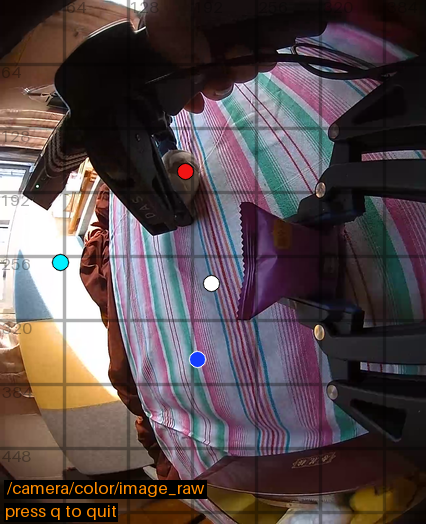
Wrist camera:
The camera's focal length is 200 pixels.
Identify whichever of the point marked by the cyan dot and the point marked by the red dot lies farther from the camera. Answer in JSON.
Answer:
{"value": "point marked by the cyan dot"}
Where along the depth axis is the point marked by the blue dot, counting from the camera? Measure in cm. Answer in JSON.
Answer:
{"value_cm": 18.0}
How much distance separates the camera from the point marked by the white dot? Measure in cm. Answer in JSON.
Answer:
{"value_cm": 17.1}
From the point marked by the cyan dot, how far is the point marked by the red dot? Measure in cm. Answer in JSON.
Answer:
{"value_cm": 87.7}
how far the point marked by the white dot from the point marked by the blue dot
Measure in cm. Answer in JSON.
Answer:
{"value_cm": 8.0}
